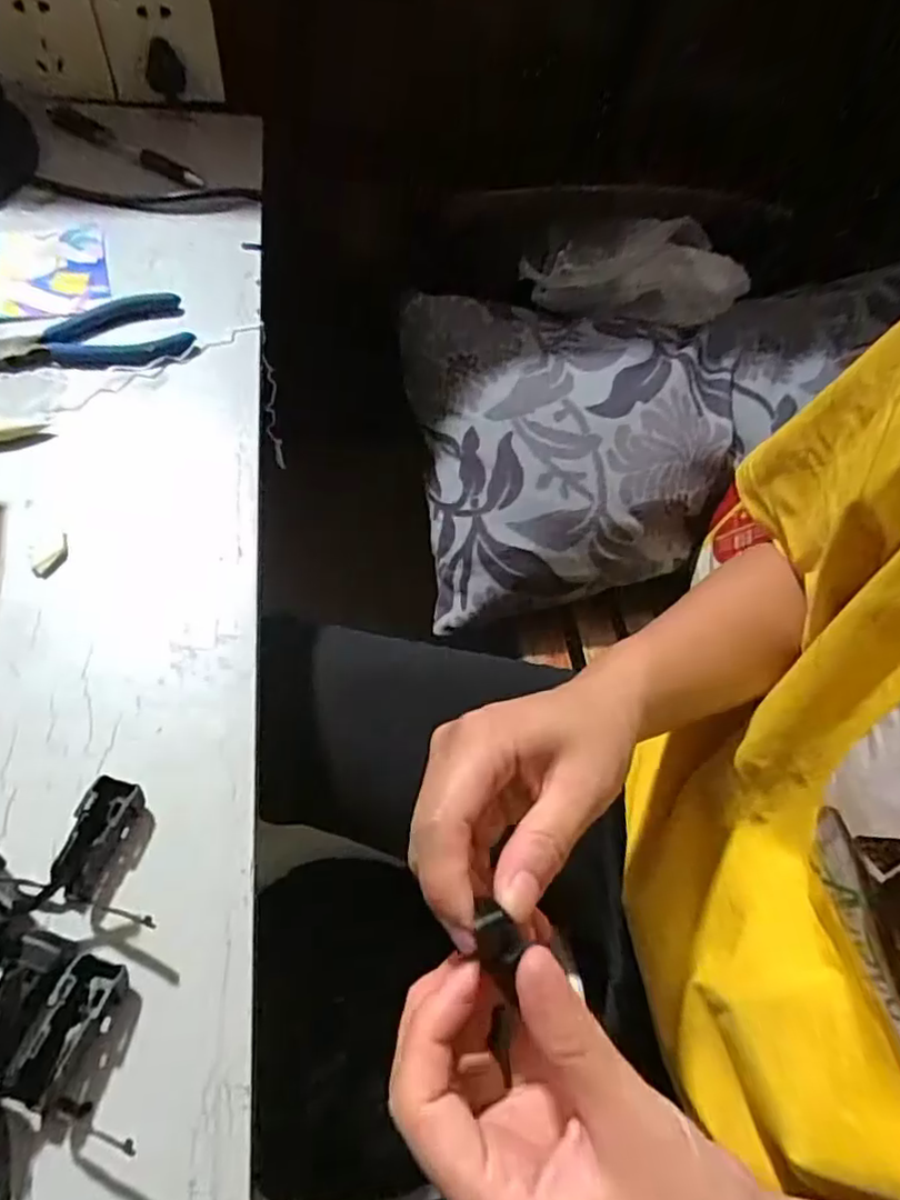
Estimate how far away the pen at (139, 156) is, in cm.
52.9
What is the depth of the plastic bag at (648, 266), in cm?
66.8
